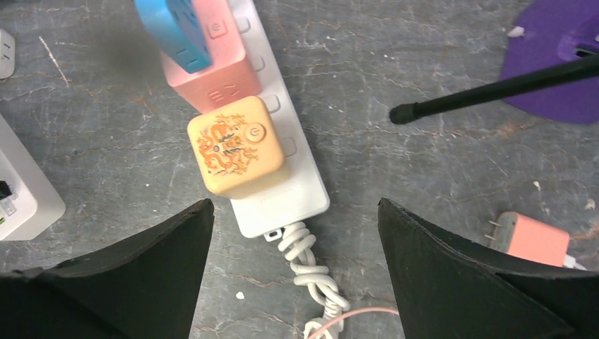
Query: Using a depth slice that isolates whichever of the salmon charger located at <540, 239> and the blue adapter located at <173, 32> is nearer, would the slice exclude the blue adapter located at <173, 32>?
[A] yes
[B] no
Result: [B] no
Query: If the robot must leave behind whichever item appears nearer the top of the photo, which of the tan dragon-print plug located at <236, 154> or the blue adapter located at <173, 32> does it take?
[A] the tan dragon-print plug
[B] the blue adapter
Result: [A] the tan dragon-print plug
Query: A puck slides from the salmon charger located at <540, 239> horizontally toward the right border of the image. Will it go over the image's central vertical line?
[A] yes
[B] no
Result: [B] no
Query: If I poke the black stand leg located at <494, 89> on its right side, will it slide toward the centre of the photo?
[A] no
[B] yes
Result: [B] yes
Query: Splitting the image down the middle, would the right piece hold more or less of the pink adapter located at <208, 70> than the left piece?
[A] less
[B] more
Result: [A] less
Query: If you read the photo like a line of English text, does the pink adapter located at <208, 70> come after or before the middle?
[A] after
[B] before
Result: [B] before
